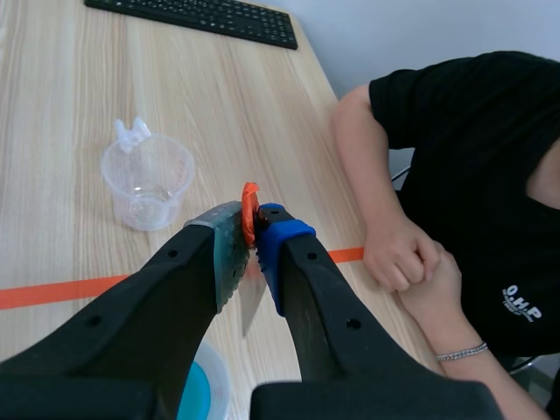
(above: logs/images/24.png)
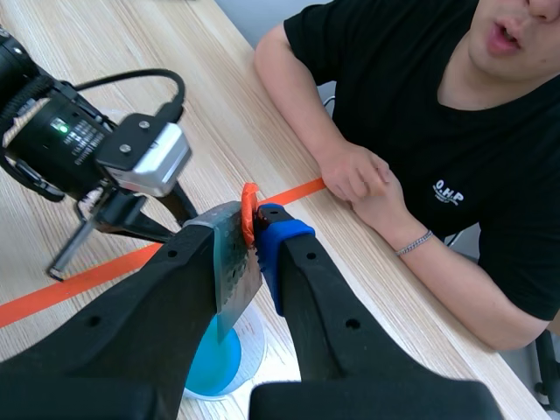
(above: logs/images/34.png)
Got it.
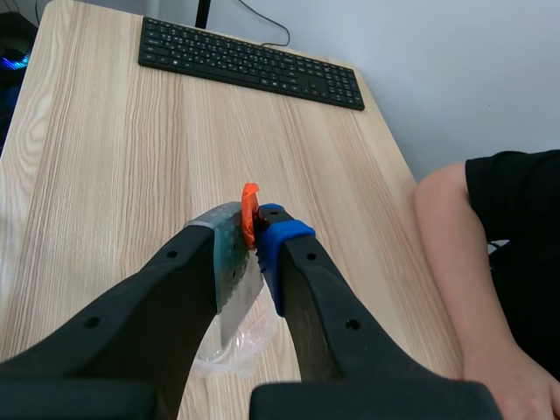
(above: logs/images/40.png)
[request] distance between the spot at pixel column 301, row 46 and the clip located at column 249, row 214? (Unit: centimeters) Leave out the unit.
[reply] 76.8
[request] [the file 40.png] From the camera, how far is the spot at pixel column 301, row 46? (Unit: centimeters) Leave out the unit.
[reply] 79.3
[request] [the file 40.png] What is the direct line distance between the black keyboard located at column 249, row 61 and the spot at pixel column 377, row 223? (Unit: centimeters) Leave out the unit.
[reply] 36.1
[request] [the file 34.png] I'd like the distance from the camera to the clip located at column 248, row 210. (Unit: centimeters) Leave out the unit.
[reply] 12.5
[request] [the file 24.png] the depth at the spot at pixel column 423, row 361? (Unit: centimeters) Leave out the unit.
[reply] 45.1
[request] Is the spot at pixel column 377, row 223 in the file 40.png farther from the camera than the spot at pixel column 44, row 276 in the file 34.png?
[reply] yes
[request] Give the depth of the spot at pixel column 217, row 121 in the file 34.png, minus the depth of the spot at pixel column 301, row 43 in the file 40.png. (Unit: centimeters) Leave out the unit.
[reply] -23.5
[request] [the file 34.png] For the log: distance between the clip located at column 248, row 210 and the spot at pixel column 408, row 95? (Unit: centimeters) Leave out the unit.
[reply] 49.6
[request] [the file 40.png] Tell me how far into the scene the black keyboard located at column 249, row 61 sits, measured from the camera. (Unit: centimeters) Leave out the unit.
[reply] 60.8
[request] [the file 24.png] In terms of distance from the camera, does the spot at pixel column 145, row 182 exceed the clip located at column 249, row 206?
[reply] yes
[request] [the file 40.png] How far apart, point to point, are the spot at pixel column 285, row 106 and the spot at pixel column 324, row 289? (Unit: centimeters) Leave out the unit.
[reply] 55.3
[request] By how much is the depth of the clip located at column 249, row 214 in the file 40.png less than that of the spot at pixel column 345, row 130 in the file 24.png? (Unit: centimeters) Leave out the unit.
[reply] 46.6
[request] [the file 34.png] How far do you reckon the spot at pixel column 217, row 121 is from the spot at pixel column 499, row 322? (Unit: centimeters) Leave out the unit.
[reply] 52.9
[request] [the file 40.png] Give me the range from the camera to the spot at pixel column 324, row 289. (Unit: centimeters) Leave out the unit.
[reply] 7.7
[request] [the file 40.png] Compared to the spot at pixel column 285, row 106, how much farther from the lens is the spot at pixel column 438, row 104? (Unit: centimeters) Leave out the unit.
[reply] 12.6
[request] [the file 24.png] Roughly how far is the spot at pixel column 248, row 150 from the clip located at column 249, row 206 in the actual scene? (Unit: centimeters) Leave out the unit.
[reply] 43.1
